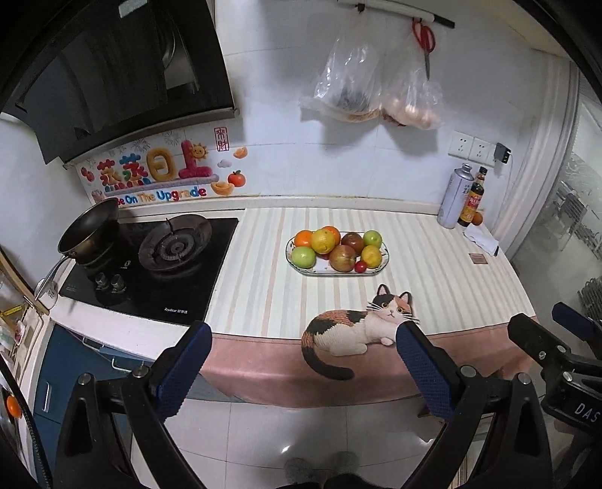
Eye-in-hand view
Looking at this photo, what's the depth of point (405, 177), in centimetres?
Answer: 69.5 centimetres
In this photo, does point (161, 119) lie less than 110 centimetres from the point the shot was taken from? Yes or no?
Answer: yes
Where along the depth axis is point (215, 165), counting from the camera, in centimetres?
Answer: 68.1 centimetres
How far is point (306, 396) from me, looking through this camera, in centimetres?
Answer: 45.5 centimetres
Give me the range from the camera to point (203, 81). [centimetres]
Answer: 39.7 centimetres
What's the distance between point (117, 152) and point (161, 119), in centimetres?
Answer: 33.0 centimetres
